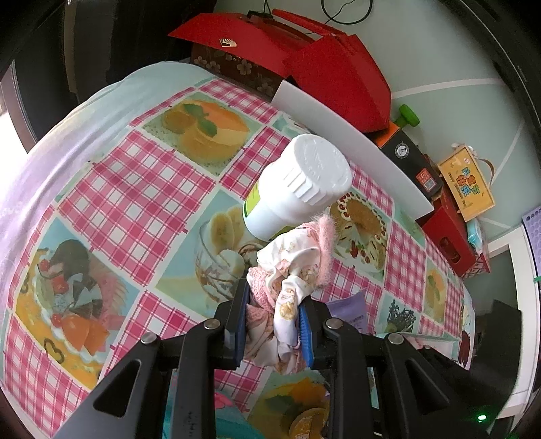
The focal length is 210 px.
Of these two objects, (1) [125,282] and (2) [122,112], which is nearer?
(1) [125,282]

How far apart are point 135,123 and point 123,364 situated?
239 mm

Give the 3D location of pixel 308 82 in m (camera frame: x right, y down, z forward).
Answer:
(0.066, -0.256, 0.282)

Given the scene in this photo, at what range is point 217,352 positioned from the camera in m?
0.07

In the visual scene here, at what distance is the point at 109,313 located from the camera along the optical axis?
0.12 m

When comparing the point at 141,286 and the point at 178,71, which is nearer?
the point at 141,286

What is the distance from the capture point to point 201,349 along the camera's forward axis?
6.1cm

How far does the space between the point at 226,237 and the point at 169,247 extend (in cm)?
5.3

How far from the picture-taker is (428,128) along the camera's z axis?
1.424 ft

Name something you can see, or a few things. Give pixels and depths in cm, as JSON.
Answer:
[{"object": "white board", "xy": [348, 142], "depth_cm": 32.5}, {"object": "black box", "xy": [405, 152], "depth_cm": 29.7}, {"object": "white plastic bottle", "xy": [297, 186], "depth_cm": 12.2}]

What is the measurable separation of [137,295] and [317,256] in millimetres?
139

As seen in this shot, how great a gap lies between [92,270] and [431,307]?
476mm

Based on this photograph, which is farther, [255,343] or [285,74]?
[285,74]

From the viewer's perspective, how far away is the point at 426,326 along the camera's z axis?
0.25 m

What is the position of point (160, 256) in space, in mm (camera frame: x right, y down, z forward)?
(-90, 20, 155)

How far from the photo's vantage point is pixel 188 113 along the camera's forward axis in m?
0.21

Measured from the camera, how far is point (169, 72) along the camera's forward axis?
229 millimetres

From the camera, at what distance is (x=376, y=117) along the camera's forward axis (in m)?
0.28
